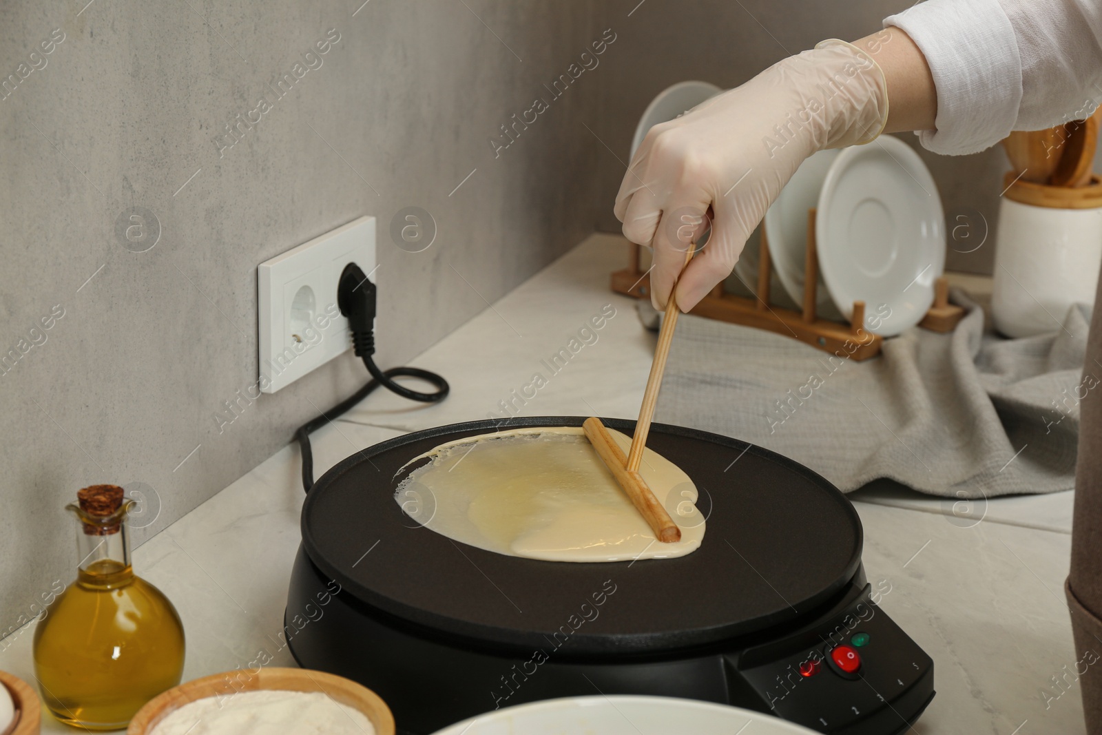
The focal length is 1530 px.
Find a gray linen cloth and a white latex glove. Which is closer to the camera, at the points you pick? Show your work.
Gray linen cloth: pixel (894, 402), depth ≈ 124.3 cm
White latex glove: pixel (743, 161), depth ≈ 88.2 cm
Comparison: 88.2 < 124.3
Closer to the camera: white latex glove
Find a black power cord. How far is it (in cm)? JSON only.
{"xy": [363, 347], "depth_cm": 118.1}
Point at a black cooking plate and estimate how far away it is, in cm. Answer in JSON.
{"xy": [650, 597], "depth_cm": 80.8}
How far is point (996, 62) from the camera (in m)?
0.872
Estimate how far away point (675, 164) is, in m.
0.879
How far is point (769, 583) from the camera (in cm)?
81.7
